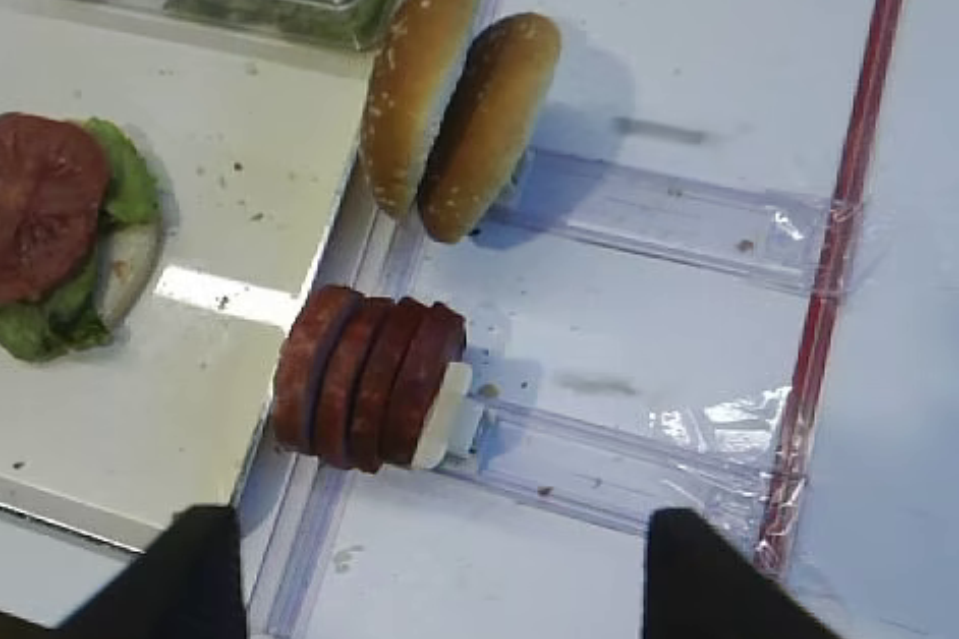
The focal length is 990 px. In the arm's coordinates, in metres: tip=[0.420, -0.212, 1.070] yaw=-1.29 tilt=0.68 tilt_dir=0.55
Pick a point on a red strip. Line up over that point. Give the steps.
Red strip: at (854, 171)
Spot straight below the gripper: (585, 584)
Offset right in the picture: about 0.110 m
Offset up in the picture: about 0.159 m
Picture right, in the arm's axes = (cos(yaw), sin(yaw)) = (cos(-1.29), sin(-1.29)) = (0.277, -0.961)
Picture up, in the arm's axes = (-sin(yaw), cos(yaw)) = (0.961, 0.277)
Move = offset right * picture right + offset up * picture up = 0.110 * (0.277, -0.961) + 0.159 * (0.961, 0.277) = (0.183, -0.062) m
Goal = tip + move = (0.420, -0.212) + (0.183, -0.062) = (0.603, -0.274) m
Length of the move = sqrt(0.183^2 + (-0.062)^2) = 0.193 m
Lined up before moving (within 0.02 m)? 0.193 >= 0.02, so no
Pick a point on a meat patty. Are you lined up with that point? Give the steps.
Meat patty: at (25, 192)
Spot straight below the gripper: (585, 584)
Offset right in the picture: about -0.219 m
Offset up in the picture: about 0.154 m
Picture right, in the arm's axes = (cos(yaw), sin(yaw)) = (cos(-1.29), sin(-1.29)) = (0.277, -0.961)
Picture up, in the arm's axes = (-sin(yaw), cos(yaw)) = (0.961, 0.277)
Move = offset right * picture right + offset up * picture up = -0.219 * (0.277, -0.961) + 0.154 * (0.961, 0.277) = (0.087, 0.253) m
Goal = tip + move = (0.420, -0.212) + (0.087, 0.253) = (0.507, 0.041) m
Length of the move = sqrt(0.087^2 + 0.253^2) = 0.268 m
Lined up (within 0.02 m)? 0.268 >= 0.02, so no
